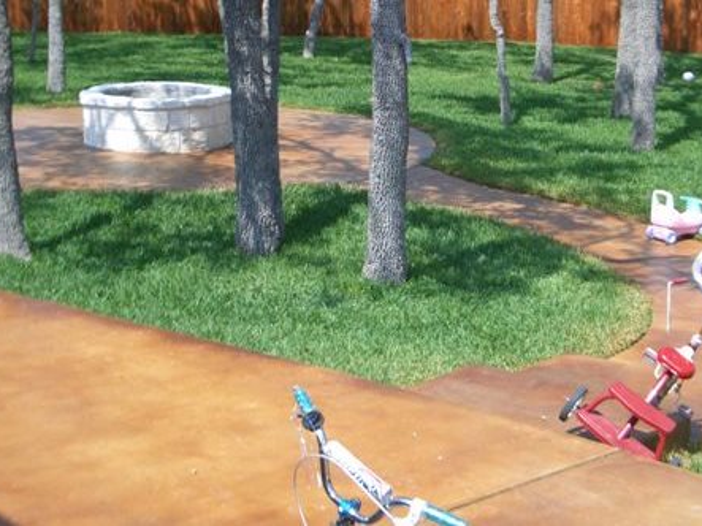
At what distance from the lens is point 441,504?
534 centimetres

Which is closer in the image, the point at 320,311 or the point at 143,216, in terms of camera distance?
the point at 320,311

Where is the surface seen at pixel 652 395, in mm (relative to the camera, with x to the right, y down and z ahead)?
(1341, 589, 6847)

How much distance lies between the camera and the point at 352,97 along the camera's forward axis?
19.8 metres

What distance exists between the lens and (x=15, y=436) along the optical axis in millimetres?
6107

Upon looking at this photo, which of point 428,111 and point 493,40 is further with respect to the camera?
point 493,40

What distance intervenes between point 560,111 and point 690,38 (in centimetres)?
1078

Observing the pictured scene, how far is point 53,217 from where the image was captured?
11734mm

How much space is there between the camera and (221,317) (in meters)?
9.23

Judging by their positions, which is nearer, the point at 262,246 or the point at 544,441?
the point at 544,441

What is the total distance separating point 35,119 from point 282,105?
3.28 meters

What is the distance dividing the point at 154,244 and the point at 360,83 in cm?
1099

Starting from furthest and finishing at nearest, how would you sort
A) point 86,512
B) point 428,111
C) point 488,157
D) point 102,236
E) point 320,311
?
point 428,111
point 488,157
point 102,236
point 320,311
point 86,512

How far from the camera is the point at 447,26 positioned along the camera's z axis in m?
29.9

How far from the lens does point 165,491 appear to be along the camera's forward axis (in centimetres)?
550

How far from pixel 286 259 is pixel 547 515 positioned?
584 centimetres

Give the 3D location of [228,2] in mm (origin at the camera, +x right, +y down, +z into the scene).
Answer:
(-851, -1819, 10748)

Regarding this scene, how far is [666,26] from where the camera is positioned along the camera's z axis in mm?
29491

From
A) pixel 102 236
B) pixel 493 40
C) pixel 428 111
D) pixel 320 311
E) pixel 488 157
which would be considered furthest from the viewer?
pixel 493 40

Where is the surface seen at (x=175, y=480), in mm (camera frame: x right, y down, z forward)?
(-639, 792, 5602)

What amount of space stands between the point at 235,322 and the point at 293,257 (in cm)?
185

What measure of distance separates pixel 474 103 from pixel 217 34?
10.4m

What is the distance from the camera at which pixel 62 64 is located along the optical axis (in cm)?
1896
